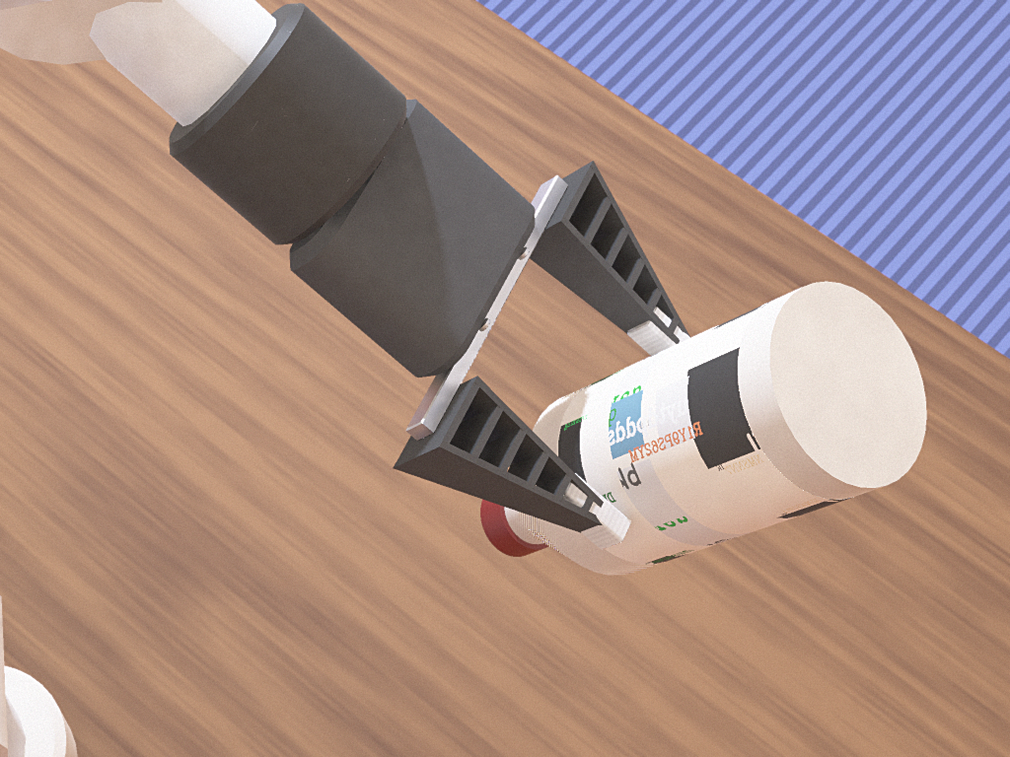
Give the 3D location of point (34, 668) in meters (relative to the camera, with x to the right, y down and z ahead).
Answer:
(-0.210, 0.129, 0.975)

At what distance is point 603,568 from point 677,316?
0.09 m

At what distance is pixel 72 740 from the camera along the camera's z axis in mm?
946

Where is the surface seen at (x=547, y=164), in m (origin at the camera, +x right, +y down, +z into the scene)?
(0.022, -0.108, 1.103)

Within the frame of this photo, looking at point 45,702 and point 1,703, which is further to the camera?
point 45,702

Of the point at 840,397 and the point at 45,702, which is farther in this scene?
the point at 45,702

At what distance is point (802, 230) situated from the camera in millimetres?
1082

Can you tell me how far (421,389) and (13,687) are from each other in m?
0.24

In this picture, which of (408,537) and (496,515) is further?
(408,537)

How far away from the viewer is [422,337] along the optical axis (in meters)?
0.71

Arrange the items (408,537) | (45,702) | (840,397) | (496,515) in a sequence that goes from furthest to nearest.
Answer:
(408,537) → (45,702) → (496,515) → (840,397)

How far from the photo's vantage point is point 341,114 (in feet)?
2.27

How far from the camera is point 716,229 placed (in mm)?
1083

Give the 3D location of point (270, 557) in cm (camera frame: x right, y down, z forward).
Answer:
(-10.7, 8.2, 100.0)

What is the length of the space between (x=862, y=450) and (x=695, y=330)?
0.36 meters

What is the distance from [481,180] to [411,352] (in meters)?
0.07

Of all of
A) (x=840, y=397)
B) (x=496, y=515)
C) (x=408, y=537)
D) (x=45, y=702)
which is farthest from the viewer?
(x=408, y=537)

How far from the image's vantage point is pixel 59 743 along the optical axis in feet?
3.03

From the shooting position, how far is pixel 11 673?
3.076 ft

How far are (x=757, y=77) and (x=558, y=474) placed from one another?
1468 millimetres

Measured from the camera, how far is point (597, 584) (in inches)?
39.06

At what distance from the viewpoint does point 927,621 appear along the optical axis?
38.64 inches
